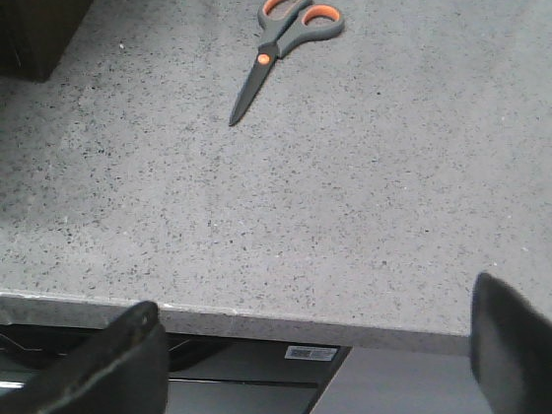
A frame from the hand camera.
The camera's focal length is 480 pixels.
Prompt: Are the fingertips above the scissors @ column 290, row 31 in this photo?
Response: No.

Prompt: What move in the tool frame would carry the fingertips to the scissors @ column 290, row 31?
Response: Left by 2.6 cm, up by 5.9 cm and forward by 37.5 cm.

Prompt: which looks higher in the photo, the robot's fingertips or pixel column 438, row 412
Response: The robot's fingertips.

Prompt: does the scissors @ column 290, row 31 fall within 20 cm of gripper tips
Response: No.

